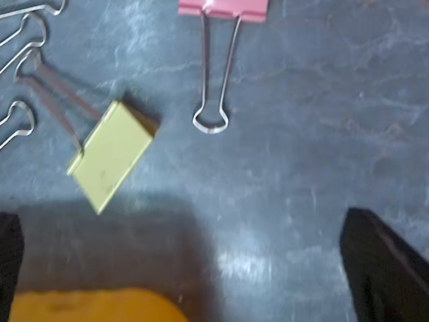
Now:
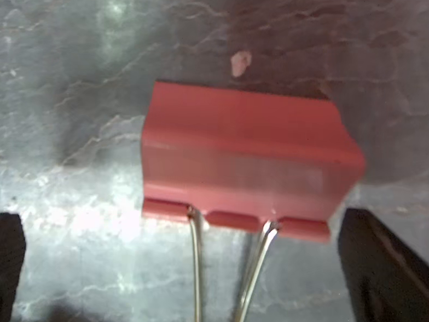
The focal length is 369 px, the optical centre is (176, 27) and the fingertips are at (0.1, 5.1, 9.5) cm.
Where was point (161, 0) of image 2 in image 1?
out of view
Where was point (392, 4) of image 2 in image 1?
out of view
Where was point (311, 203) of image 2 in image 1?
[258, 4]
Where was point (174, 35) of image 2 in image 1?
out of view
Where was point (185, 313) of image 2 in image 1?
[197, 84]
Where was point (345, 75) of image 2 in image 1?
out of view
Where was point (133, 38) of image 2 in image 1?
out of view
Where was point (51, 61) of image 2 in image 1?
out of view
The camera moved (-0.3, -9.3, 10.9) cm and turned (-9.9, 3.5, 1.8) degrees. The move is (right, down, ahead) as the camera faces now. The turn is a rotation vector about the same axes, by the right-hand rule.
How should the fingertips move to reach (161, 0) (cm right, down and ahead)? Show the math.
In image 1: out of view, so can't triangulate
Depth by eye ≈ 10.2 cm
Right of the camera = (x - centre x) × depth / focal length = (161 - 176) × 10.2 / 369 = -0.4 cm
Down from the camera = (y - centre y) × depth / focal length = (0 - 27) × 10.2 / 369 = -0.7 cm
From the fingertips = (right, down, depth) - fingertips = (-0.4, -0.7, 10.2) - (0.1, 5.1, 9.5) = (-0.5, -5.8, 0.7) cm
Between the fingers? no
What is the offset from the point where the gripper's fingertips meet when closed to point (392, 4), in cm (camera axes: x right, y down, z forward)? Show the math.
In image 1: out of view, so can't triangulate
Depth by eye ≈ 9.8 cm
Right of the camera = (x - centre x) × depth / focal length = (392 - 176) × 9.8 / 369 = 5.7 cm
Down from the camera = (y - centre y) × depth / focal length = (4 - 27) × 9.8 / 369 = -0.6 cm
From the fingertips = (right, down, depth) - fingertips = (5.7, -0.6, 9.8) - (0.1, 5.1, 9.5) = (5.6, -5.7, 0.3) cm
Between the fingers? no
